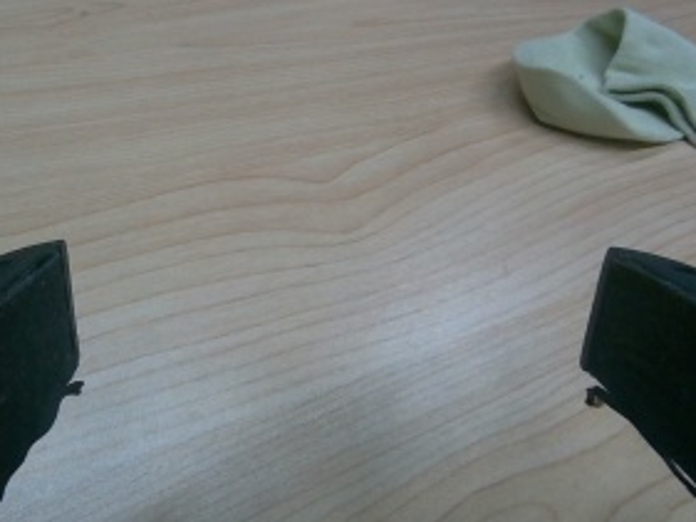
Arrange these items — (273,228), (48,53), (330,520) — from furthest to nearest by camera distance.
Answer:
(48,53) > (273,228) > (330,520)

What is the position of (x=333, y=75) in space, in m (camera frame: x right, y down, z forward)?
(-0.007, -0.086, 0.246)

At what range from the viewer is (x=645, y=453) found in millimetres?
143

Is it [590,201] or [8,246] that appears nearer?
[8,246]

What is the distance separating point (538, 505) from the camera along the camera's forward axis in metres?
0.129

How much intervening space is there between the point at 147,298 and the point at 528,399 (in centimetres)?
10.8

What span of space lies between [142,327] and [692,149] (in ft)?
0.750

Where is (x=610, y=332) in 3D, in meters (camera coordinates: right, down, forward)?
(0.042, 0.012, 0.093)

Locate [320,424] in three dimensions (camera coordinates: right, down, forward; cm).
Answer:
(-0.7, 4.0, 13.4)

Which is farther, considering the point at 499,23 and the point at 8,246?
the point at 499,23

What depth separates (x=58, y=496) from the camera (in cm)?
11.2

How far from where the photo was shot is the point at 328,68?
0.251m

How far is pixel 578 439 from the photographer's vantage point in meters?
0.142

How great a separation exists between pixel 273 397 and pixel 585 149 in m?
0.168

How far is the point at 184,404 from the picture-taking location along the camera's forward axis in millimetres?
131

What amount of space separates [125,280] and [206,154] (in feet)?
0.213

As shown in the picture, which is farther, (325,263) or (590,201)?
(590,201)

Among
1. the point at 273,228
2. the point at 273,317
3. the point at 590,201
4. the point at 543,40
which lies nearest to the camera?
the point at 273,317

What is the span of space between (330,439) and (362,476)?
0.44 inches

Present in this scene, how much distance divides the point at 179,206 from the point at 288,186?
39 millimetres

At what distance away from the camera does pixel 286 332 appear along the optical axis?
150mm

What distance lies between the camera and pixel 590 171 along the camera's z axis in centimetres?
21.9

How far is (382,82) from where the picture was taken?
24.6 cm
